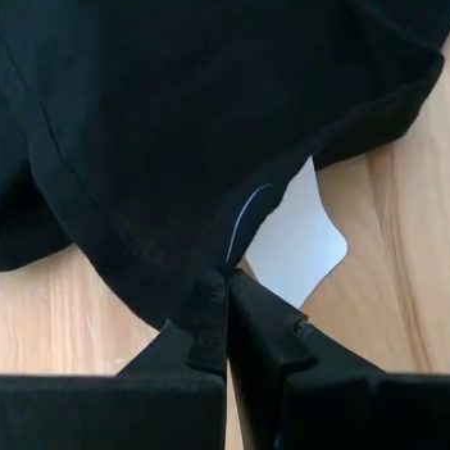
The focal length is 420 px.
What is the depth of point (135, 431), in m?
0.036
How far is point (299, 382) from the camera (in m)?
0.055
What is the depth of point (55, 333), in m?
0.194
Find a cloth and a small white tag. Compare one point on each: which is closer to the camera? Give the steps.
Cloth: at (153, 99), depth: about 17.7 cm
Small white tag: at (299, 246), depth: about 15.5 cm
Compare the depths: 15.5 < 17.7
Answer: small white tag
